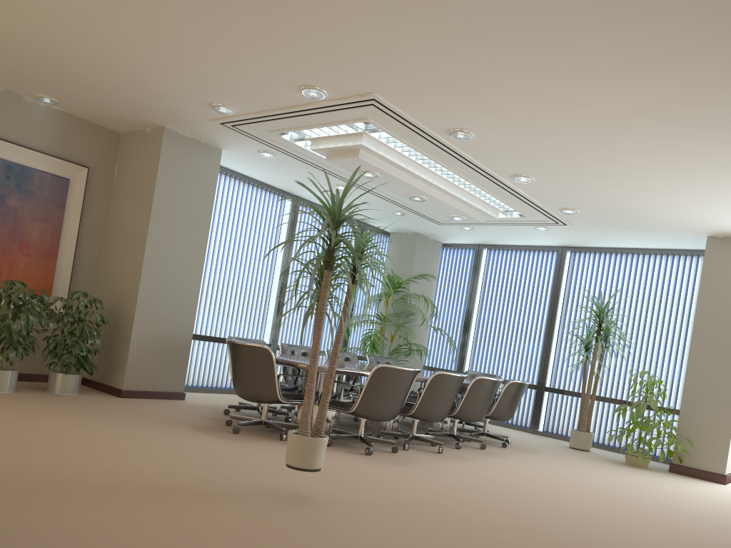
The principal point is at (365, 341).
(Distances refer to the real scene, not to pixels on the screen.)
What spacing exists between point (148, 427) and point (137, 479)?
1.78 meters

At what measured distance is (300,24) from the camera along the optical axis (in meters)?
4.18

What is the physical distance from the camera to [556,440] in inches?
379

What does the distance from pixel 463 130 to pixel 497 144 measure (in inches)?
16.8

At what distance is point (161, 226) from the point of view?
7064 millimetres

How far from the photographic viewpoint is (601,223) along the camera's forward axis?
324 inches

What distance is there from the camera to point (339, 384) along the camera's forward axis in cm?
659

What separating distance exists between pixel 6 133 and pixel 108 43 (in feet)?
7.77

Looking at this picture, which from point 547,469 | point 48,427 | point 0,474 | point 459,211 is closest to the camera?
point 0,474

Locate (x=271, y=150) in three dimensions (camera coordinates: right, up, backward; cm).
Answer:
(-108, 220, -727)

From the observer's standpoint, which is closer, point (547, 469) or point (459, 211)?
point (547, 469)

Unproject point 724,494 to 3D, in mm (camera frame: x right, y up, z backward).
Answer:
(3882, -1666, -6812)

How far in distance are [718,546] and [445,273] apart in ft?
25.3

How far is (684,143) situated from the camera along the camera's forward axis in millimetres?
5166

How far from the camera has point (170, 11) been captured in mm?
4284

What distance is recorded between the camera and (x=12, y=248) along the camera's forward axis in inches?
265

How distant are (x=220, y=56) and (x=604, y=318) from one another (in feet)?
19.7

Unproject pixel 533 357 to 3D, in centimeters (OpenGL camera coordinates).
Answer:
(276, -28, -1033)

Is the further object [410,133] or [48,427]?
[410,133]

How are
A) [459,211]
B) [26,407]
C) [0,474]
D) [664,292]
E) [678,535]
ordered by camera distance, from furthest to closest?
1. [664,292]
2. [459,211]
3. [26,407]
4. [678,535]
5. [0,474]

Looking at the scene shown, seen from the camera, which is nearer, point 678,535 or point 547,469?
point 678,535

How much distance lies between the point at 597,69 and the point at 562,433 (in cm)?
682

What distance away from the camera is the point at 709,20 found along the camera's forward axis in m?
3.42
